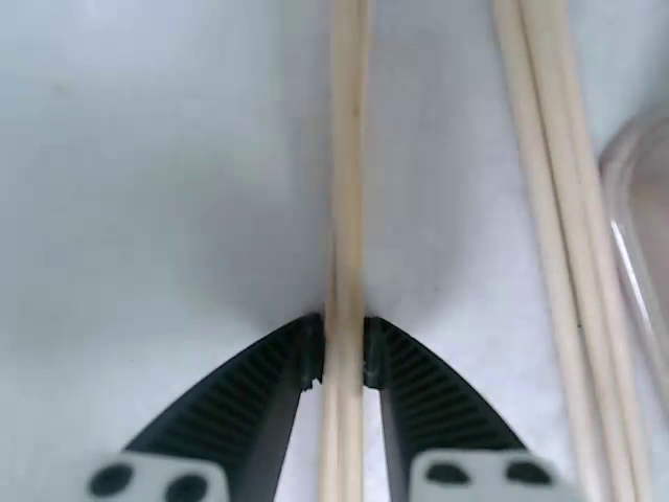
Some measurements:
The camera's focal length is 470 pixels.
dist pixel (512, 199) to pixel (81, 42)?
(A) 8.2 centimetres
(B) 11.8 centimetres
B
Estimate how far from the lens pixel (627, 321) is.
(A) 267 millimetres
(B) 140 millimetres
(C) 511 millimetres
B
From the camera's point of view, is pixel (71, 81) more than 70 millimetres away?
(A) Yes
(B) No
A
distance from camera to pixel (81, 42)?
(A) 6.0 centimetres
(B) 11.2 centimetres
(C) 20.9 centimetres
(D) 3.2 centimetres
B
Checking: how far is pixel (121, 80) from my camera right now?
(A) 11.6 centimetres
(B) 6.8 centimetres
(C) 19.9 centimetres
A
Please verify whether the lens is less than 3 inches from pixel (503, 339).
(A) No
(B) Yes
A
